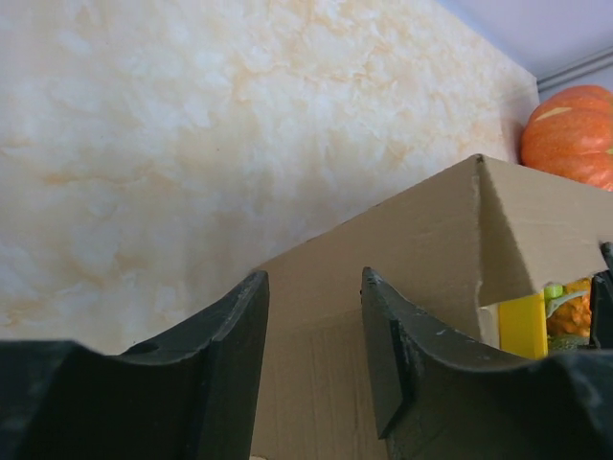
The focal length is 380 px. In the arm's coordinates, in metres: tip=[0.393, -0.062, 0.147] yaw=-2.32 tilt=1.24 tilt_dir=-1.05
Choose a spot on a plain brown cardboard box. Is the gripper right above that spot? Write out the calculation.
Plain brown cardboard box: pixel (490, 230)
Going straight down, the gripper lands at: (188, 297)
Error right in the picture ≈ 0.047 m
Error up in the picture ≈ 0.017 m
Picture right, in the arm's axes = (cos(yaw), sin(yaw)) = (cos(-2.32), sin(-2.32)) = (-0.681, -0.732)
Picture up, in the arm's axes = (-sin(yaw), cos(yaw)) = (0.732, -0.681)
Move = error right · picture right + error up · picture up = 0.047 · (-0.681, -0.732) + 0.017 · (0.732, -0.681) = (-0.020, -0.046) m
New position = tip + move = (0.393, -0.062) + (-0.020, -0.046) = (0.373, -0.108) m
Length of the move = √((-0.020)² + (-0.046)²) = 0.050 m
Lined up (within 0.02 m)? 0.050 ≥ 0.02, so no
